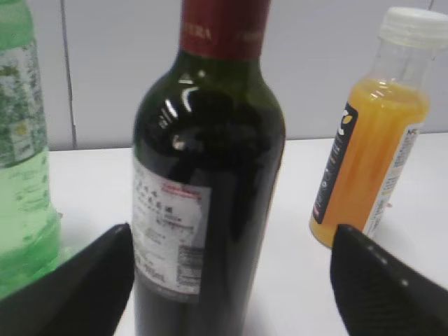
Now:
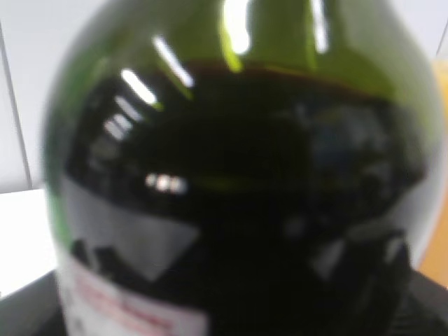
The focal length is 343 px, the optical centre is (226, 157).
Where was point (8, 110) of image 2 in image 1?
[65, 93]
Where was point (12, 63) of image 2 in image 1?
[71, 59]
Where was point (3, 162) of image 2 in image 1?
[58, 130]
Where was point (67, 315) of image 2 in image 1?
on the gripper
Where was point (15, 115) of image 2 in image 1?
[69, 97]
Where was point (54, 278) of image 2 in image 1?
on the gripper
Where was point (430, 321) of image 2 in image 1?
on the gripper
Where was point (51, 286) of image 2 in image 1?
on the gripper
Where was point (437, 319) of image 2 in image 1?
on the gripper
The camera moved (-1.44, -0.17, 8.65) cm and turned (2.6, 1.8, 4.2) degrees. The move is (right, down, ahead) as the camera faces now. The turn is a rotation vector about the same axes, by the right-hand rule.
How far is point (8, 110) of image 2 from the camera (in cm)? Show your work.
Same point in image 1: (65, 93)
Lens distortion: small
Without the rotation = (65, 93) rotated by (-2.6, -1.8, -4.2) degrees = (49, 121)
Shift in x = 49 - 8 = 41 px
Pixels from centre = 49 - 226 = -177 px
Depth = (focal length × move right - pixels from centre × move ahead) / shift = (343 × (-1.44) - (-177) × 8.65) / 41 = (-493.92 - (-1531.05)) / 41 = 1037.13 / 41 = 25.3 cm
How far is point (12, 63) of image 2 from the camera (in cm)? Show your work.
Same point in image 1: (71, 59)
Lens distortion: small
Without the rotation = (71, 59) rotated by (-2.6, -1.8, -4.2) degrees = (53, 86)
Shift in x = 53 - 12 = 41 px
Pixels from centre = 53 - 226 = -173 px
Depth = (focal length × move right - pixels from centre × move ahead) / shift = (343 × (-1.44) - (-173) × 8.65) / 41 = (-493.92 - (-1496.45)) / 41 = 1002.53 / 41 = 24.5 cm
